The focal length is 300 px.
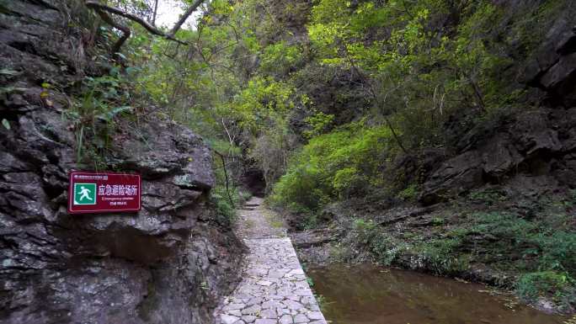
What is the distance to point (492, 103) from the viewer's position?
8.26m

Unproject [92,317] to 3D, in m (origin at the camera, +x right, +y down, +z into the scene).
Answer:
(-1.65, 1.31, 2.50)

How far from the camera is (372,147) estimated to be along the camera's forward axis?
423 inches

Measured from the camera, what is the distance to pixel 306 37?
548 inches

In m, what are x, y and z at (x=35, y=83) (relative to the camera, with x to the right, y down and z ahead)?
(-2.38, -0.74, 2.81)

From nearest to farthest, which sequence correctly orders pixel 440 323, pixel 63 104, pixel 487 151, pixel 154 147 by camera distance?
pixel 63 104 → pixel 154 147 → pixel 440 323 → pixel 487 151

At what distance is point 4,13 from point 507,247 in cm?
834

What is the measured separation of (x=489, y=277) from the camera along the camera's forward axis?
18.4 feet

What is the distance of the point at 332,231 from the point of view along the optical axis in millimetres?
9445

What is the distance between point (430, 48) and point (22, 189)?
9641 millimetres

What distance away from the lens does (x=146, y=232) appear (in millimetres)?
2814

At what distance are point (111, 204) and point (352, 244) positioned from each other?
665 cm

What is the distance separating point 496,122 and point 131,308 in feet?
28.7

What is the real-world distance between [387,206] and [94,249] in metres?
8.37

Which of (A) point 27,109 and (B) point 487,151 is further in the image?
(B) point 487,151

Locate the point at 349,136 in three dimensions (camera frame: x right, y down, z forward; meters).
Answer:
(2.75, -1.12, 13.22)

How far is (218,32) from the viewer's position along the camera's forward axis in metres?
5.92

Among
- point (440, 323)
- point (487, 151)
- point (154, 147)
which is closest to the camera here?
point (154, 147)

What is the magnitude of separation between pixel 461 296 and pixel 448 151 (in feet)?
15.3

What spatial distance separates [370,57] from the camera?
917 cm

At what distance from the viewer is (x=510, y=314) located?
4566 mm

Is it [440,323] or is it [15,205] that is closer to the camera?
[15,205]

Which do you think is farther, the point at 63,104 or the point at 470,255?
the point at 470,255
